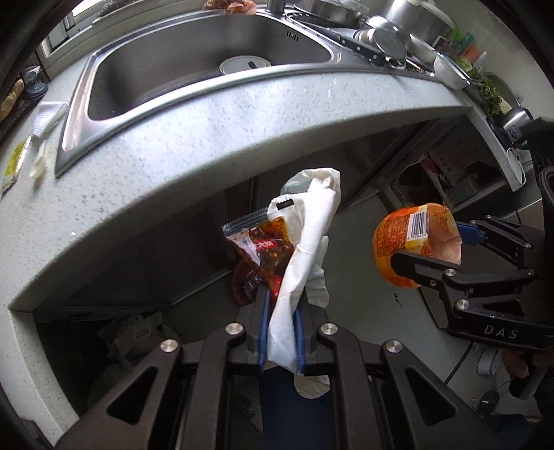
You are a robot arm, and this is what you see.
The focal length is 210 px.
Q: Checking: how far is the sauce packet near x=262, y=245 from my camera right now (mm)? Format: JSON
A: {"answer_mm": 112}
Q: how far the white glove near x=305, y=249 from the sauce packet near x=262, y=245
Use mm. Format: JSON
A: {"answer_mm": 24}
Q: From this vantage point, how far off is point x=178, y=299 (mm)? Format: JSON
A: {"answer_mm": 722}
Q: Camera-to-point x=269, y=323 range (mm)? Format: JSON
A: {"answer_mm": 87}
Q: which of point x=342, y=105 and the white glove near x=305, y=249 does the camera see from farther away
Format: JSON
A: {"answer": "point x=342, y=105"}
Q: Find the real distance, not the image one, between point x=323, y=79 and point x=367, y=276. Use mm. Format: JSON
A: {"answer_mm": 929}
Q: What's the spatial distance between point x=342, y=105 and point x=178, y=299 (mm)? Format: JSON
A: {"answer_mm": 816}
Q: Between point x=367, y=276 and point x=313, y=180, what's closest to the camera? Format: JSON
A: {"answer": "point x=313, y=180"}
